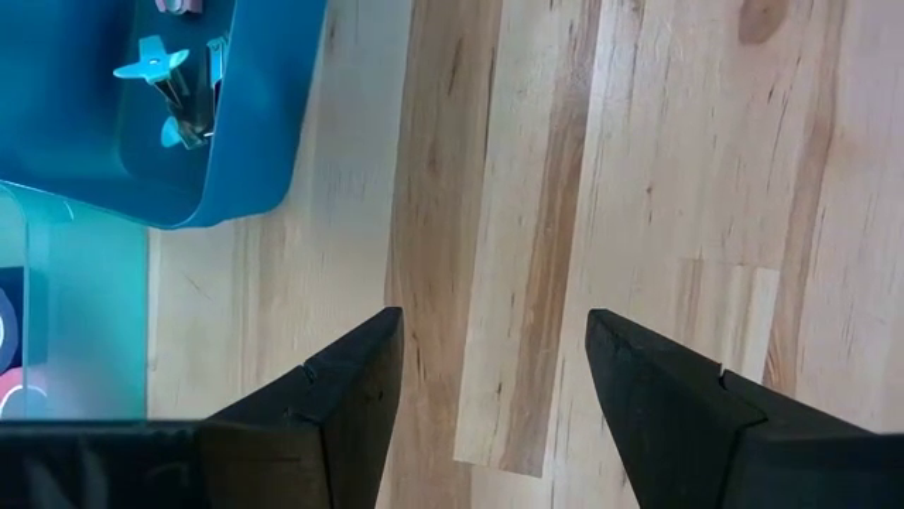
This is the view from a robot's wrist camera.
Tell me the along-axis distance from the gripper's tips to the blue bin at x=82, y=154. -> ~14.8 centimeters
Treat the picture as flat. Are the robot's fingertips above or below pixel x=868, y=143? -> below
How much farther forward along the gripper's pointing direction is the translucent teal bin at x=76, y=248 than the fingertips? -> ~10.4 centimeters
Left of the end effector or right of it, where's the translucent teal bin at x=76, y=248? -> left
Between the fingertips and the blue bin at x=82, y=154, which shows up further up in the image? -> the blue bin at x=82, y=154
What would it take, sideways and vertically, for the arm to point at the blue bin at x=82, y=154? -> 20.9 centimeters left; 2.5 centimeters up
